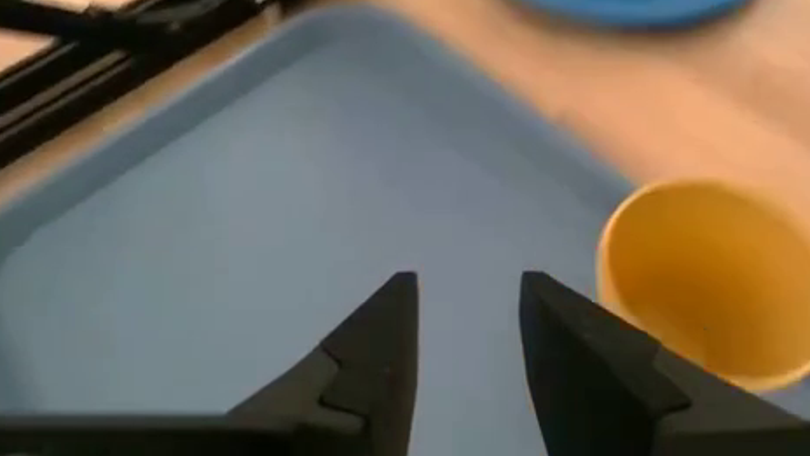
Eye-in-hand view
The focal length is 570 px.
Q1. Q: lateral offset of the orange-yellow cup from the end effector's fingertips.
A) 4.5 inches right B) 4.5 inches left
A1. A

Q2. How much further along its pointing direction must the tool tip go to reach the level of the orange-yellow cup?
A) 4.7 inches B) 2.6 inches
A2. A

